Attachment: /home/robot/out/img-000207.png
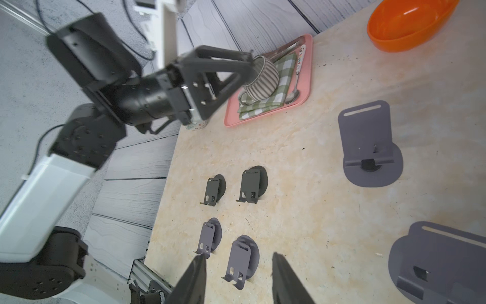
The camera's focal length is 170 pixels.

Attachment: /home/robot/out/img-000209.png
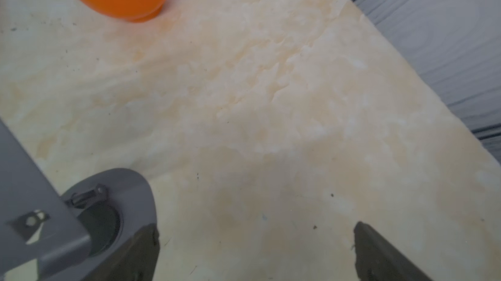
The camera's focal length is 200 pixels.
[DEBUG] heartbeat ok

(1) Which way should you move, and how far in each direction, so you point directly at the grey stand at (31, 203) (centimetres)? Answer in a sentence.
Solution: The planar move that aligns the end effector with the grey stand at (31, 203) is 8.7 centimeters left and 2.4 centimeters up.
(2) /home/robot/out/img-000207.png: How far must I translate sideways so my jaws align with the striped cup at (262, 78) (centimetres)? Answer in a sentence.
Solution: For the fingers to line up with the striped cup at (262, 78), the hand should shift 5.6 centimeters right.
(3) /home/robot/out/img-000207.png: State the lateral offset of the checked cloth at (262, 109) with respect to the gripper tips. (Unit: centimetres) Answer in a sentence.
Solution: The arm's lateral step to align the jaws with the checked cloth at (262, 109) is 6.4 centimeters right.
